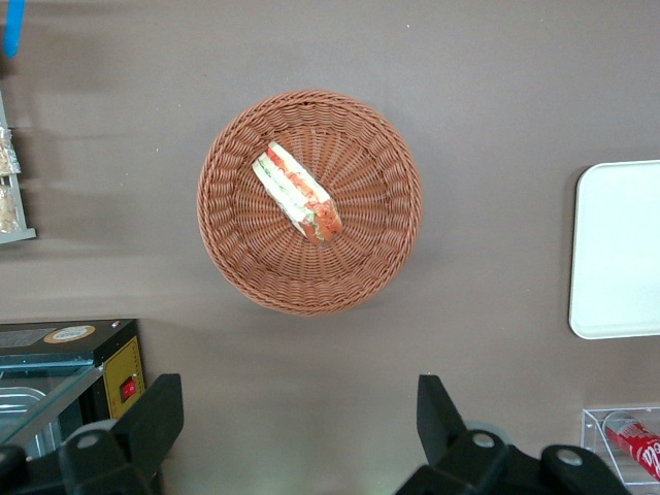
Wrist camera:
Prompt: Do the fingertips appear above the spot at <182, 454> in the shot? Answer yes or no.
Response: yes

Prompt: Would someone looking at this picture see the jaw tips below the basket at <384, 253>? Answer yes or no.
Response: yes

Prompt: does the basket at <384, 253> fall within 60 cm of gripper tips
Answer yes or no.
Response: yes

